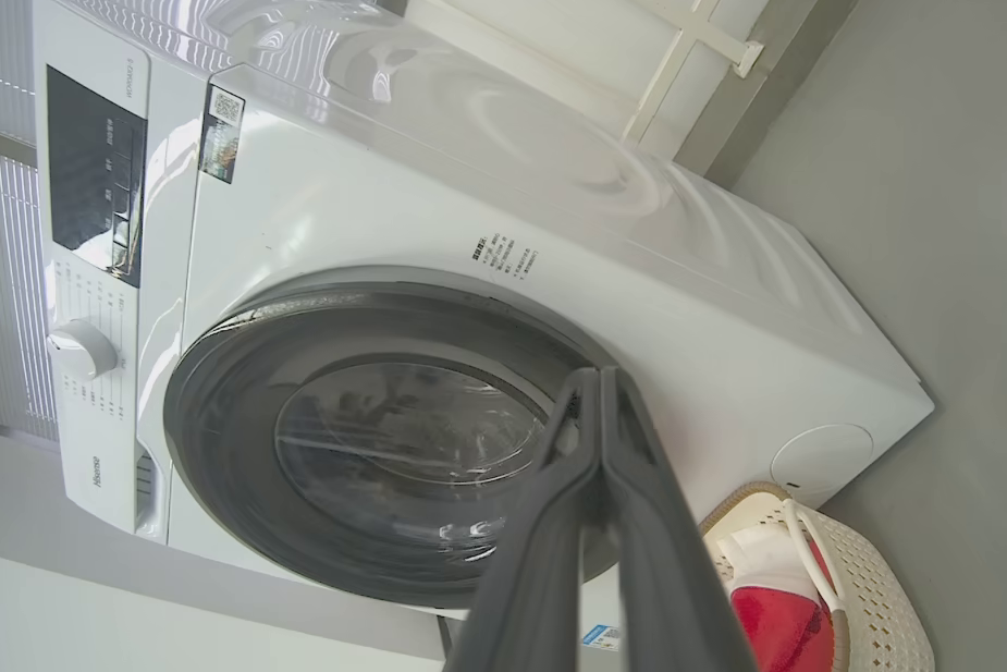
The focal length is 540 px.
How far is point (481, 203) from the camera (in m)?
0.409
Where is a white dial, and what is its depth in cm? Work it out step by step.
Position in the image: (83, 351)
Opposite edges: (67, 322), (95, 376)
Size in pixels = √((95 − 67)² + (376 − 322)²) = 61 px
Real size ≈ 5.4 cm
Depth = focal length × real size ÷ size in pixels = 540 × 5.4 ÷ 61 = 47.8 cm
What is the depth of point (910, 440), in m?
0.583
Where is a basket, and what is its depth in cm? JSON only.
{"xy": [881, 637], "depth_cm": 41.1}
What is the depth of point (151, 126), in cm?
37.8
